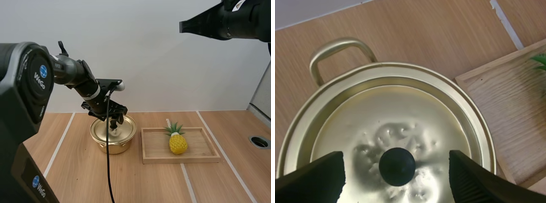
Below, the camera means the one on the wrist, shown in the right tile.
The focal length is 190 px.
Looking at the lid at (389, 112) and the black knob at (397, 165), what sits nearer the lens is the black knob.
